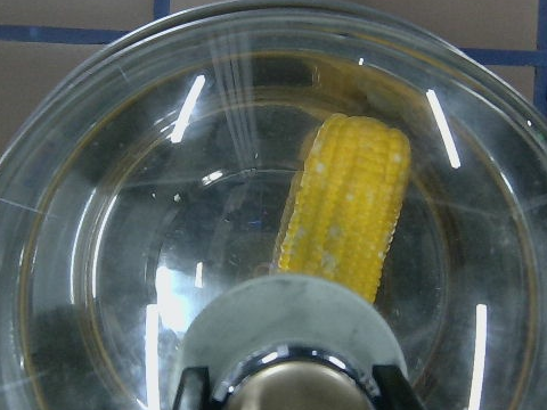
Is point (435, 331) nearer the camera than point (521, 245) is?
(A) Yes
(B) No
Answer: B
How far from the camera would you say point (449, 93) is?
(A) 0.388 m
(B) 0.206 m
(C) 0.729 m
Answer: B
distance camera point (501, 141)
(A) 0.110 m
(B) 0.205 m
Answer: B
Please verify whether the lens is less than 0.5 m from point (318, 197).
(A) No
(B) Yes
Answer: B
How far does the camera sit from point (512, 228)?
(A) 0.213 m
(B) 0.412 m
Answer: A
